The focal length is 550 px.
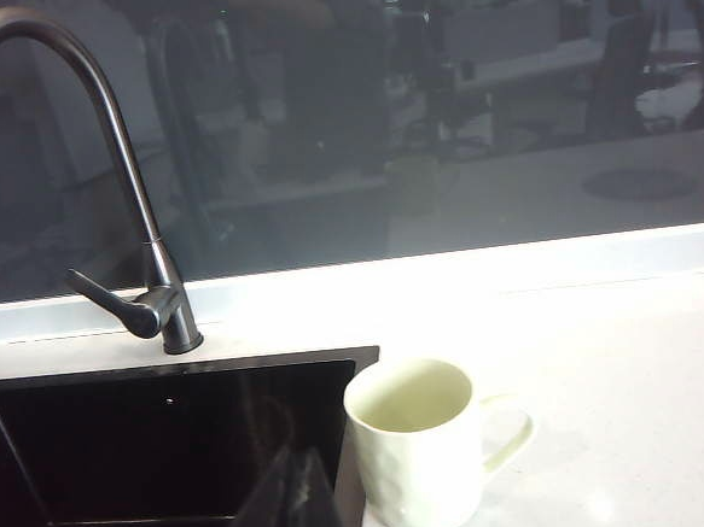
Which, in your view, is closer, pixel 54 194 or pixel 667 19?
pixel 667 19

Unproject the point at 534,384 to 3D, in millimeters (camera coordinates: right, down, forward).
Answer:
(167, 111, 506)

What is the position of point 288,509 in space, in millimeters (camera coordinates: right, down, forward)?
(-9, 36, 81)

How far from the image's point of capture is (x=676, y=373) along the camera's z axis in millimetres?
488

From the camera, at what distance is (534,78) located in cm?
61.0

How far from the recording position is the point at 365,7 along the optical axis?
59.8cm

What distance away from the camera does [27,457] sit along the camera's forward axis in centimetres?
63.0

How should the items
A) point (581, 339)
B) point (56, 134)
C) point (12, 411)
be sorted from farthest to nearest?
point (56, 134) > point (12, 411) > point (581, 339)

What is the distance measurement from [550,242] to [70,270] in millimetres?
545

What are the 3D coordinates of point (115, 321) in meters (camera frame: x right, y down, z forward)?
(-0.324, 0.079, 0.755)

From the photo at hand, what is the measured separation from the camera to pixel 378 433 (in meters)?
0.342

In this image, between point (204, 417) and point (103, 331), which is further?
point (103, 331)

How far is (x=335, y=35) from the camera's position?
61.0 centimetres

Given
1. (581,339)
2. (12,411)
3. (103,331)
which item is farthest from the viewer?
(103,331)

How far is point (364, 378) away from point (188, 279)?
414 millimetres

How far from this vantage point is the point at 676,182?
0.639 meters

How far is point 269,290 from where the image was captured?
71.1 centimetres

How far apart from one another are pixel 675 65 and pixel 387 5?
318mm

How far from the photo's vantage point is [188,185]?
689 millimetres

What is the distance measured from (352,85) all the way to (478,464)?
17.11 inches

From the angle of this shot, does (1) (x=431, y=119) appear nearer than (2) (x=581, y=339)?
No

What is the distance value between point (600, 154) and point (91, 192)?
0.626 metres

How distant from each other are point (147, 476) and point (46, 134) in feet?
1.417
